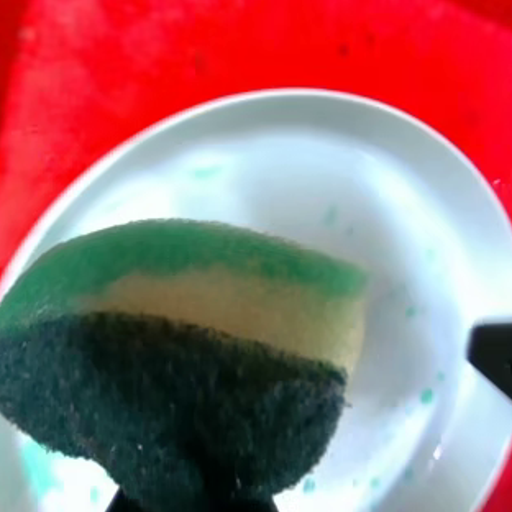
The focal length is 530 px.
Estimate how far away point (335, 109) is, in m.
0.162
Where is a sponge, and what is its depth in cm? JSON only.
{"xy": [171, 338], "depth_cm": 6.9}
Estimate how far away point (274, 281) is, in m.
0.079
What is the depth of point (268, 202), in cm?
16.6
